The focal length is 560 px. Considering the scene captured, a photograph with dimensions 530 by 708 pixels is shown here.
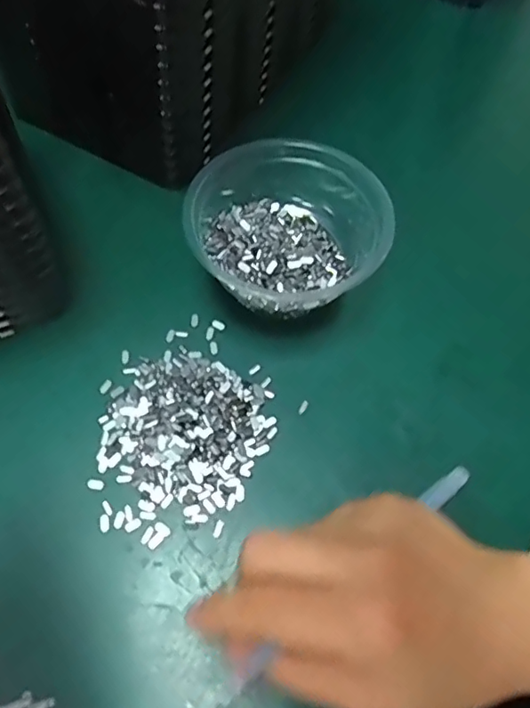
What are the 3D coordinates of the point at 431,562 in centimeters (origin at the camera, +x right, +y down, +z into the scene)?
(6.5, 8.2, 22.3)

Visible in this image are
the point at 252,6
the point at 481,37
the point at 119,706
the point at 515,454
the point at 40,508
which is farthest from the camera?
the point at 481,37

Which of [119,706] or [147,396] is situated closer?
[119,706]

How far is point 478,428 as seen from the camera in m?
0.31

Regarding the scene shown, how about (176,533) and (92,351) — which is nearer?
(176,533)

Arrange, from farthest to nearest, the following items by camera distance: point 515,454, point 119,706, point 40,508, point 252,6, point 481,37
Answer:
1. point 481,37
2. point 252,6
3. point 515,454
4. point 40,508
5. point 119,706

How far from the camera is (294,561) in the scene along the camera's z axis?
218mm

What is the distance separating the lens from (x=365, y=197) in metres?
0.32

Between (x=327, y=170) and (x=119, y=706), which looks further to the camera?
(x=327, y=170)

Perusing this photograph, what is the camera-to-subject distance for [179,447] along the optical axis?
0.29 m

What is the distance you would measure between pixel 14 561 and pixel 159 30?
26.8 centimetres

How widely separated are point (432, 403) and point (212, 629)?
0.564 ft

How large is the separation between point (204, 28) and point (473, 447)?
26.9 cm

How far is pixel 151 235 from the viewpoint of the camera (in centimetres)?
36.0

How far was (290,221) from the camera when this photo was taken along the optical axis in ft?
1.14

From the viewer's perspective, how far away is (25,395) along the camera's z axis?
0.997 ft

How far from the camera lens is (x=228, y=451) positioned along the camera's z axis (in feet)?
0.95

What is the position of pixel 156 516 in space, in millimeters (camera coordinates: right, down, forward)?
(-53, 80, 277)

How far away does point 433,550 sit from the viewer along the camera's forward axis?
0.23 meters

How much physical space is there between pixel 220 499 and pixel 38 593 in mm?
94

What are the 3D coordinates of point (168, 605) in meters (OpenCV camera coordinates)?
(-0.045, 0.117, 0.261)

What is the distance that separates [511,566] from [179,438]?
0.534 feet

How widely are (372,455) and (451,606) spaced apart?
10.1cm
